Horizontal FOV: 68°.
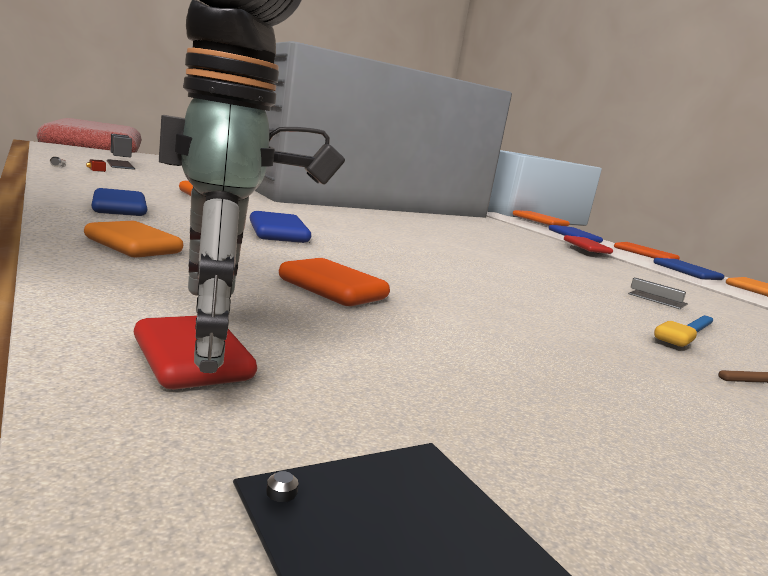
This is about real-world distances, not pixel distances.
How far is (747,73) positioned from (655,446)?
2.249 metres

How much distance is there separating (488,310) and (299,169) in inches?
26.53

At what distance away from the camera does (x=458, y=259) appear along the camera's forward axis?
3.105ft

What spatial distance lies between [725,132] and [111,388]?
2.440 m

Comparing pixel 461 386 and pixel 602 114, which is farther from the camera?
pixel 602 114

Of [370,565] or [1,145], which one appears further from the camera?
[1,145]

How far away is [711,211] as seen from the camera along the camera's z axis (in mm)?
2235

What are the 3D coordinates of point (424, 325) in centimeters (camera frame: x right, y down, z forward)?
(4.3, 3.9, 59.7)

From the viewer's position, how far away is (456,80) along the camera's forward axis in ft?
4.400

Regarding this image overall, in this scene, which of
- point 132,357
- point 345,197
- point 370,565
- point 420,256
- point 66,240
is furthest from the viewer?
point 345,197

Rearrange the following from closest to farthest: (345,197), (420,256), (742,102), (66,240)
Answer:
(66,240) → (420,256) → (345,197) → (742,102)

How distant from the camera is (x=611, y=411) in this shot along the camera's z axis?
1.526 ft

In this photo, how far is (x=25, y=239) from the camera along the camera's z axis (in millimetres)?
666

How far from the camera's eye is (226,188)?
0.359 meters

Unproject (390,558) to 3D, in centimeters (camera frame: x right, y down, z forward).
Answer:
(0.3, 12.5, 26.2)

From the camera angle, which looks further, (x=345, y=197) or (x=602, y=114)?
(x=602, y=114)

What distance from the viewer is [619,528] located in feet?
1.042

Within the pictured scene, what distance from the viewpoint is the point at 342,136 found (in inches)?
48.93

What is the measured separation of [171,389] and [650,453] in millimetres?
339

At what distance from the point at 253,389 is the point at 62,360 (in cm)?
13.6

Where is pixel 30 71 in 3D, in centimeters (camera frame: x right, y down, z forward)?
(-156.0, -95.5, 251.1)

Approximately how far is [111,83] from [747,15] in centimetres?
269.4

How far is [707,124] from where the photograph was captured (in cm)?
224.6
